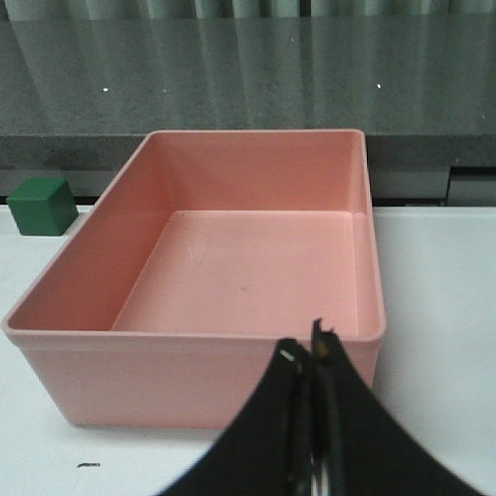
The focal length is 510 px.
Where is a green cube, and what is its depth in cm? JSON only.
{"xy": [43, 205], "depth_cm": 56.6}
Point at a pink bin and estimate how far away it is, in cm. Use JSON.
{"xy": [194, 388], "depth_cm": 34.0}
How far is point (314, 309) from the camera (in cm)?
46.9
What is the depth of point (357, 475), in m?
0.065
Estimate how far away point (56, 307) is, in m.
0.373
